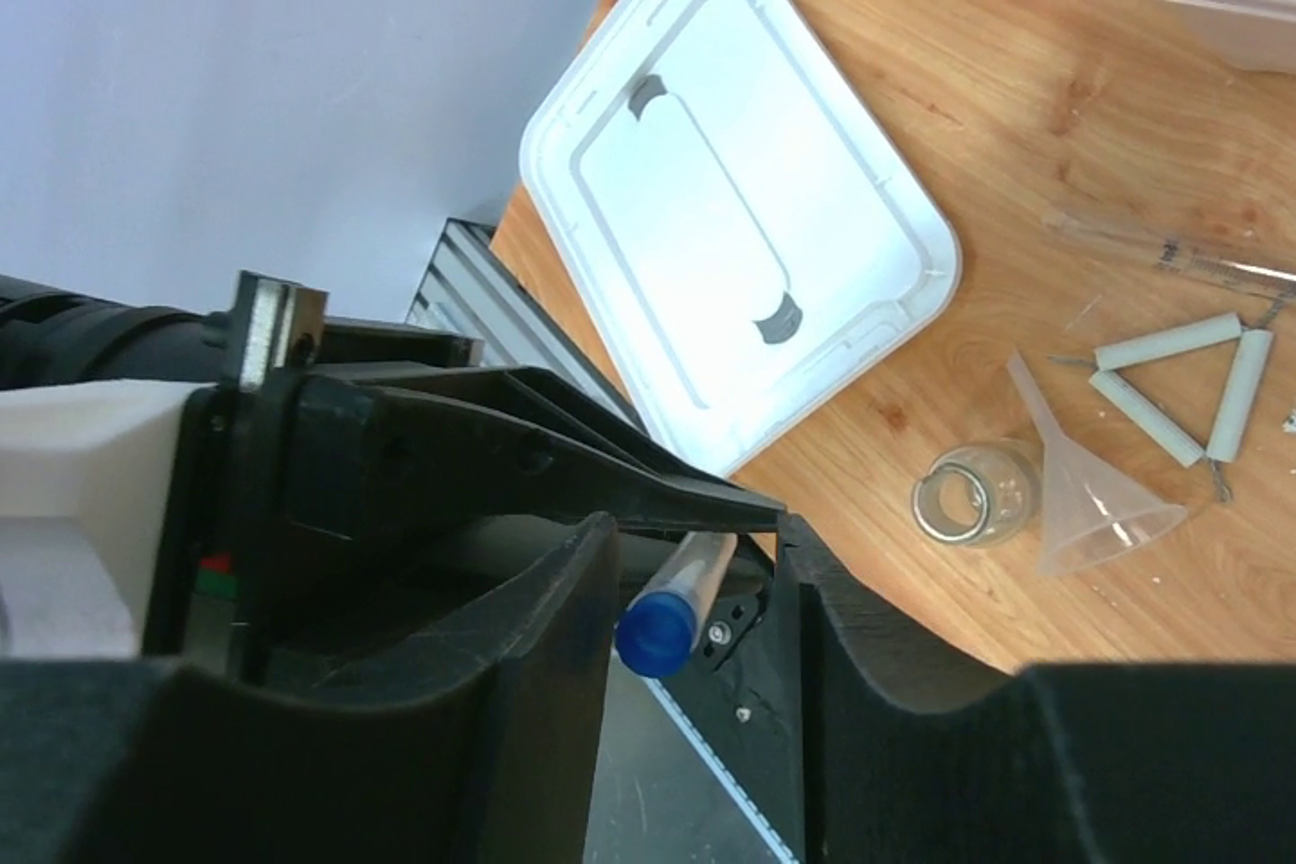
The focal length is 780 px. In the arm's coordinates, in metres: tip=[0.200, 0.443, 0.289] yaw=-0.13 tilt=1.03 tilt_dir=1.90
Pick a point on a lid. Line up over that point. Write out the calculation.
Lid: pixel (737, 216)
Where the gripper would land: (1024, 479)
Offset right in the picture ≈ -0.176 m
Offset up in the picture ≈ 0.148 m
Picture right, in the arm's axes = (cos(yaw), sin(yaw)) = (cos(-0.13), sin(-0.13)) = (0.992, -0.130)
Picture up, in the arm's axes = (-sin(yaw), cos(yaw)) = (0.130, 0.992)
Move = offset right × picture right + offset up × picture up = -0.176 × (0.992, -0.130) + 0.148 × (0.130, 0.992) = (-0.155, 0.170) m
New position = tip + move = (0.200, 0.443) + (-0.155, 0.170) = (0.045, 0.613) m
Length of the move = √((-0.155)² + 0.170²) = 0.230 m
Lined up before moving (within 0.02 m)? 0.230 ≥ 0.02, so no
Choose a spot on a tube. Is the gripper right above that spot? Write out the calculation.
Tube: pixel (661, 629)
Where the gripper would land: (1024, 479)
Offset right in the picture ≈ 0.009 m, after correcting for the viewing angle (in raw pixels, the point is left of the landing spot)
Offset up in the picture ≈ -0.014 m
Picture right, in the arm's axes = (cos(yaw), sin(yaw)) = (cos(-0.13), sin(-0.13)) = (0.992, -0.130)
Picture up, in the arm's axes = (-sin(yaw), cos(yaw)) = (0.130, 0.992)
Move = offset right × picture right + offset up × picture up = 0.009 × (0.992, -0.130) + (-0.014) × (0.130, 0.992) = (0.007, -0.015) m
New position = tip + move = (0.200, 0.443) + (0.007, -0.015) = (0.207, 0.428) m
Length of the move = √(0.007² + (-0.015)²) = 0.017 m
Lined up (within 0.02 m)? 0.017 < 0.02, so yes
